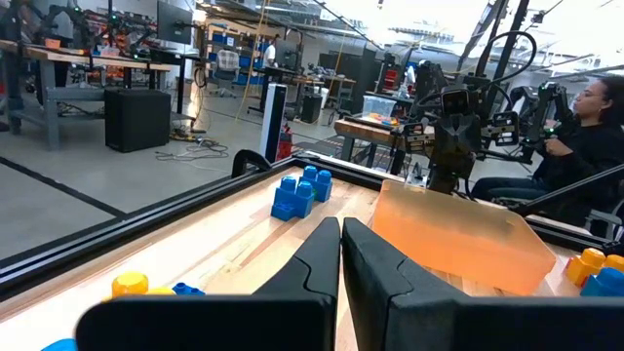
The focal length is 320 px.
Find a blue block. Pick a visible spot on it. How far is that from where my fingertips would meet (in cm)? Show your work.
Where the fingertips would meet: at (343, 233), depth ≈ 11.0 cm
Blue block: at (319, 179), depth ≈ 61.2 cm
Forward = object depth − fingertip depth = 61.2 − 11.0 = 50.2 cm
Right of the fingertips ≈ 0.0 cm
Down from the fingertips ≈ -1.6 cm
Distance = √(forward² + right² + down²) = √(50.2² + 0.0² + (-1.6)²) = 50.2 cm
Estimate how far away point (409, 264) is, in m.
0.071
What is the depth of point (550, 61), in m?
4.214
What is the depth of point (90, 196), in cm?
227.6
